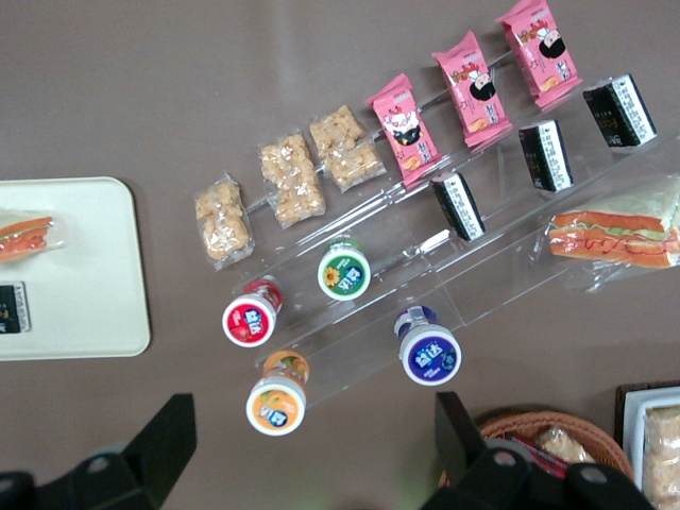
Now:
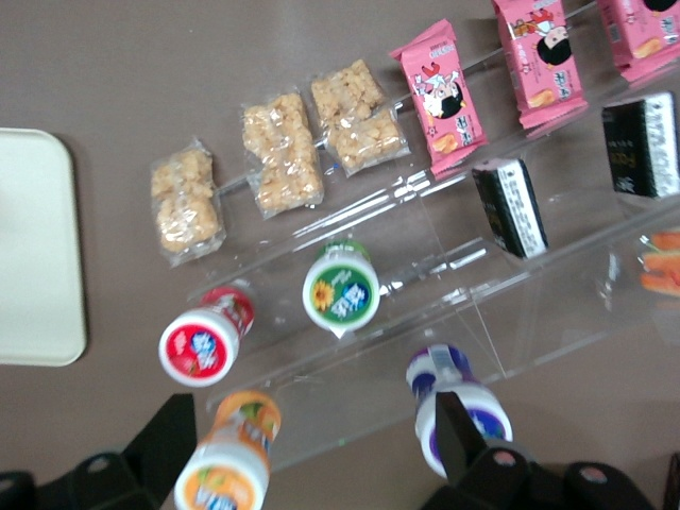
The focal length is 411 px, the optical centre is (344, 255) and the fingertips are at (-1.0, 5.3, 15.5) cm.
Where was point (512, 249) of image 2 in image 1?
[461, 235]
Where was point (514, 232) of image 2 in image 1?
[460, 223]
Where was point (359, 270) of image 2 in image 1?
[355, 258]
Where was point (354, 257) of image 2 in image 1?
[351, 249]
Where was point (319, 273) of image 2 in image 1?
[327, 261]
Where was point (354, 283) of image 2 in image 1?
[352, 266]
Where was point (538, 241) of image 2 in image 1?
[477, 228]
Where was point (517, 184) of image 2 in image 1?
[458, 190]
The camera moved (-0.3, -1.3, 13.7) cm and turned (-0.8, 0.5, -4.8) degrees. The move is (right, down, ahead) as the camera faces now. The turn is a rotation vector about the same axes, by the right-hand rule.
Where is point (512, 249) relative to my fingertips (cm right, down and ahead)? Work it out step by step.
In image 1: (461, 235)
Lens distortion: small
With the camera's turn undone = (461, 235) rotated by (0.8, -0.5, 4.8) degrees = (459, 239)
Parallax in x = 459 - 512 = -53 px
Pixels from centre = 459 - 344 = 115 px
Depth = (focal length · move right - pixels from centre · move ahead) / parallax = (411 · (-0.3) - 115 · 13.7) / (-53) = (-123.3 - 1575.5) / (-53) = -1698.8 / (-53) = 32.1 cm
Right of the camera = (x - centre x) · depth / focal length = (512 - 344) · 32.1 / 411 = 13.1 cm
Down from the camera = (y - centre y) · depth / focal length = (249 - 255) · 32.1 / 411 = -0.5 cm
From the fingertips = (right, down, depth) - fingertips = (13.1, -0.5, 32.1) - (-1.0, 5.3, 15.5) = (14.1, -5.8, 16.6) cm
Between the fingers? no
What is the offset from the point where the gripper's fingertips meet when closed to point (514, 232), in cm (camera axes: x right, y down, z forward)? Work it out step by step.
In image 1: (460, 223)
Lens distortion: small
With the camera's turn undone = (460, 223) rotated by (0.8, -0.5, 4.8) degrees = (459, 227)
Parallax in x = 459 - 514 = -55 px
Pixels from centre = 459 - 344 = 115 px
Depth = (focal length · move right - pixels from centre · move ahead) / parallax = (411 · (-0.3) - 115 · 13.7) / (-55) = (-123.3 - 1575.5) / (-55) = -1698.8 / (-55) = 30.9 cm
Right of the camera = (x - centre x) · depth / focal length = (514 - 344) · 30.9 / 411 = 12.8 cm
Down from the camera = (y - centre y) · depth / focal length = (232 - 255) · 30.9 / 411 = -1.7 cm
From the fingertips = (right, down, depth) - fingertips = (12.8, -1.7, 30.9) - (-1.0, 5.3, 15.5) = (13.8, -7.0, 15.4) cm
Between the fingers? no
